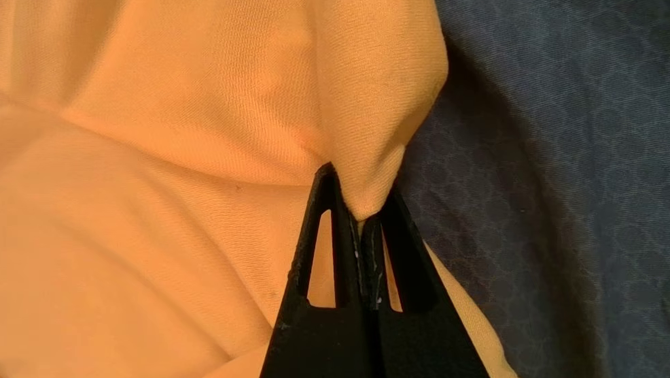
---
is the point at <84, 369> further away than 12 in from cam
No.
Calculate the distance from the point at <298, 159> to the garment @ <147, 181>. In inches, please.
2.6 in.
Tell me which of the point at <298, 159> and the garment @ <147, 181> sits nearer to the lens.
The point at <298, 159>.
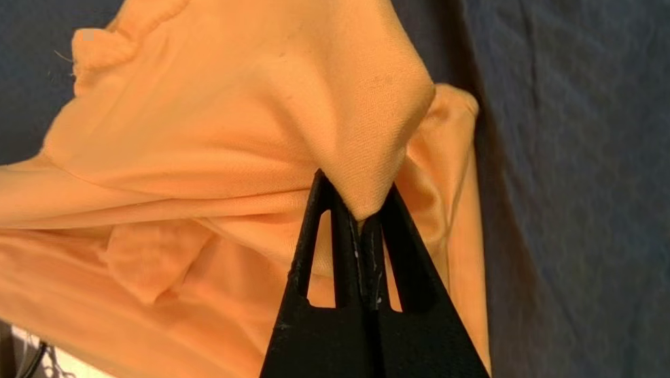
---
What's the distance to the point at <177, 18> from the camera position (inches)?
7.3 in.
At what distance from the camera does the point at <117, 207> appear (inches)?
7.7 in.
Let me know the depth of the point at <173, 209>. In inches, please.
7.1 in.
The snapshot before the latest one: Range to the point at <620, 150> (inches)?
4.4 in.
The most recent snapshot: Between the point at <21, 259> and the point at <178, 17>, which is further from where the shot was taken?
The point at <21, 259>.
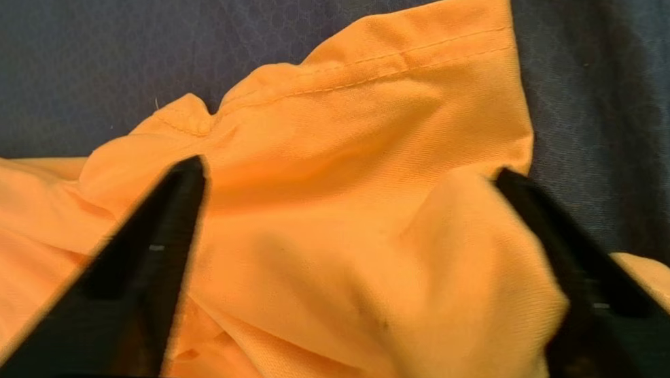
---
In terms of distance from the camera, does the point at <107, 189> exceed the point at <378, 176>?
Yes.
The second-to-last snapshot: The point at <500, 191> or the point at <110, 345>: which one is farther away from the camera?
The point at <110, 345>.
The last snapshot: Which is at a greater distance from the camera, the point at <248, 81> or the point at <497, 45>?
The point at <248, 81>.
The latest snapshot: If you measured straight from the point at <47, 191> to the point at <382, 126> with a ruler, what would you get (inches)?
6.9 in.
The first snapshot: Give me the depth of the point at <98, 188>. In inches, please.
6.6 in.
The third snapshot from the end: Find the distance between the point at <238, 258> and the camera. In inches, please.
6.0 in.
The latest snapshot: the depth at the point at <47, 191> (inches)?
8.3 in.
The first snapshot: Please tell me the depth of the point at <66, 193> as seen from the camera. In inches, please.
6.7 in.
